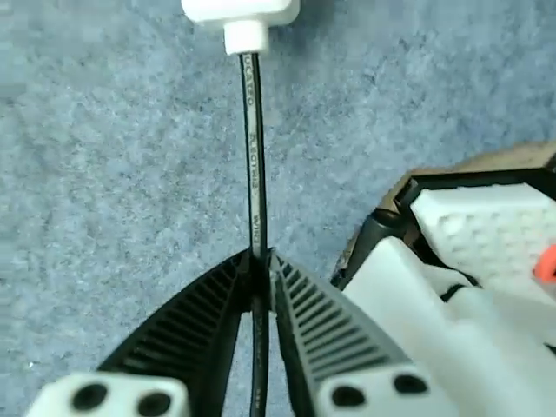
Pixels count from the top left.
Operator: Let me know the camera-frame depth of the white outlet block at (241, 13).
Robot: 10.8 centimetres
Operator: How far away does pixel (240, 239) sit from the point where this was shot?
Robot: 16.4 centimetres
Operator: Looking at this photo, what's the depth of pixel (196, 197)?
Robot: 15.2 centimetres
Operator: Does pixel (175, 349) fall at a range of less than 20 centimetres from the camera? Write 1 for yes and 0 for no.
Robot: 1
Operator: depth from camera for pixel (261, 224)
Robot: 12.5 centimetres
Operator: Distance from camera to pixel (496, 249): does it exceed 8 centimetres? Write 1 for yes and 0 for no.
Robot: 1
